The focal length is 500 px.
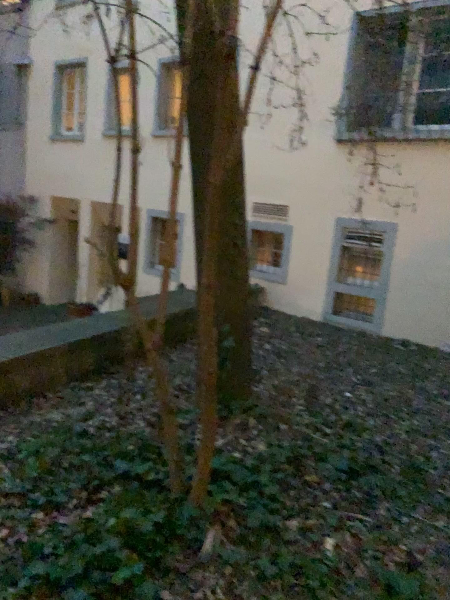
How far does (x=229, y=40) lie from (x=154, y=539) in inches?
102

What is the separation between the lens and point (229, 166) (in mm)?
3049

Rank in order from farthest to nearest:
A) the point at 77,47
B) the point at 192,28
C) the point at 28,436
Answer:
1. the point at 28,436
2. the point at 192,28
3. the point at 77,47

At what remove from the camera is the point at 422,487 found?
2646 millimetres

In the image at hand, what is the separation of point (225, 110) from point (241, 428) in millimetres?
1856

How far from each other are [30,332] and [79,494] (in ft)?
6.86

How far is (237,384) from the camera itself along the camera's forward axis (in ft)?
9.78

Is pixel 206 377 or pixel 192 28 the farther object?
pixel 192 28

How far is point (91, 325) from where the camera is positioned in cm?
431

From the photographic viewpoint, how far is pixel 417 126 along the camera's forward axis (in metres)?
2.08

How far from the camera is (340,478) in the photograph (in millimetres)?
2576

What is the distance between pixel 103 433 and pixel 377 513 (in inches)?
61.8

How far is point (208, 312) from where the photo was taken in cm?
188

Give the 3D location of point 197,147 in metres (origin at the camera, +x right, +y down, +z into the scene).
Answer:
(-0.16, -0.86, 2.95)

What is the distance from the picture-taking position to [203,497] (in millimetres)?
2143

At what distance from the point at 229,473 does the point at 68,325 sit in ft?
7.90

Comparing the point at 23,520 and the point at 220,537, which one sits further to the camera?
the point at 23,520

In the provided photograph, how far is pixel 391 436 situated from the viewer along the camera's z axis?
10.2ft

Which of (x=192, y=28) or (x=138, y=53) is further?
(x=192, y=28)

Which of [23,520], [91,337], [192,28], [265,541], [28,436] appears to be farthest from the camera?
[91,337]

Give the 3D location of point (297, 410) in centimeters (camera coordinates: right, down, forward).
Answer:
(48, 77, 331)

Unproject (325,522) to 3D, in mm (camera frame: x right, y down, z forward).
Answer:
(447, 1007, 2207)

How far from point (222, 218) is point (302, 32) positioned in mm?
1108
